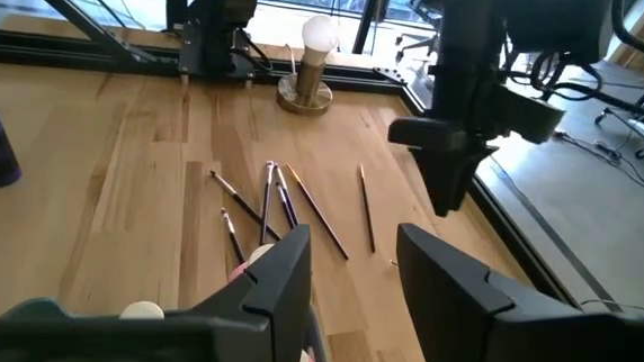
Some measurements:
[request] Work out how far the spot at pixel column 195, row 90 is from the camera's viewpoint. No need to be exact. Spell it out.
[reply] sixty centimetres
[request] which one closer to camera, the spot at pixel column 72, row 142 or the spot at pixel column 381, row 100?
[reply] the spot at pixel column 72, row 142
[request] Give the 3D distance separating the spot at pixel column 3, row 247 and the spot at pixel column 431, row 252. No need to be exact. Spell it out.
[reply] forty-one centimetres
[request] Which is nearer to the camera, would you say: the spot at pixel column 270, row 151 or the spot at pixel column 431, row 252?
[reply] the spot at pixel column 431, row 252
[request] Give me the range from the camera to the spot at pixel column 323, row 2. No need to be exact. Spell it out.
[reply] three hundred thirty-eight centimetres
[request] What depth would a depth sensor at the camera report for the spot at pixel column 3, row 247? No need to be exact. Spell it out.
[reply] thirty-four centimetres
